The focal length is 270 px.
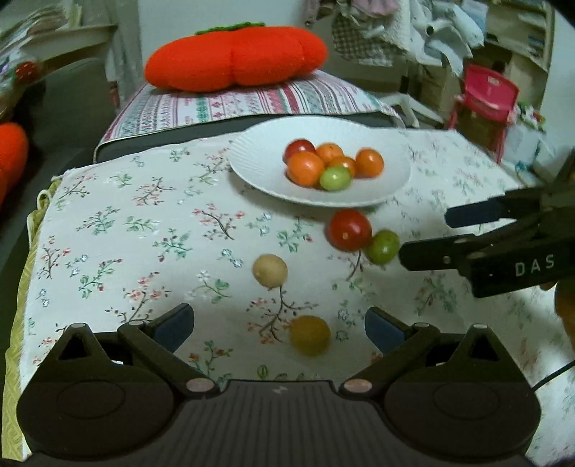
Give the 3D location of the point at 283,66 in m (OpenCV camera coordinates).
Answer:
(0.005, -0.291, 0.364)

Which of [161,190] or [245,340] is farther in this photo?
[161,190]

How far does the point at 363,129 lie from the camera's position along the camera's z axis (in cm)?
34.0

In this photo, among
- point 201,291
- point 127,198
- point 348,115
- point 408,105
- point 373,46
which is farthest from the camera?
point 408,105

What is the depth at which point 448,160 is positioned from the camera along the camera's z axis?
0.386 metres

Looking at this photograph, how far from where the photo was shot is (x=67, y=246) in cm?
22.7

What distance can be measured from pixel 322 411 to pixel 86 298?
23.6 cm

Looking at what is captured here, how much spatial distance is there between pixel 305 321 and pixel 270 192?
0.114 metres

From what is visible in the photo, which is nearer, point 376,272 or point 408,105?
point 376,272

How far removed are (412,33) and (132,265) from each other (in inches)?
51.69

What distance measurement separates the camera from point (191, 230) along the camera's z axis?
0.834ft

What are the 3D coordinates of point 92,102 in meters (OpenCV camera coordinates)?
(-0.388, -0.298, 0.394)

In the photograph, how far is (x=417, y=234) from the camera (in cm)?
25.6

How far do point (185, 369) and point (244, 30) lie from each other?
1.664 ft

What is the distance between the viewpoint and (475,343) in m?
0.066

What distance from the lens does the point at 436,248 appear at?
13.5 centimetres

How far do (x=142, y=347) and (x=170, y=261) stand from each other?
0.167m

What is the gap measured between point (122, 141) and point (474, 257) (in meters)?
0.444

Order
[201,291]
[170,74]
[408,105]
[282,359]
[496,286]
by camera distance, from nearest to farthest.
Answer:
[496,286], [282,359], [201,291], [170,74], [408,105]

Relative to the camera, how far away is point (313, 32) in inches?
57.25

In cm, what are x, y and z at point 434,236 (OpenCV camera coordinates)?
(16.7, -1.0, 25.5)

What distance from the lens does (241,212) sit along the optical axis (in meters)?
0.275

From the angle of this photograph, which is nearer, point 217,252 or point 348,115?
point 217,252
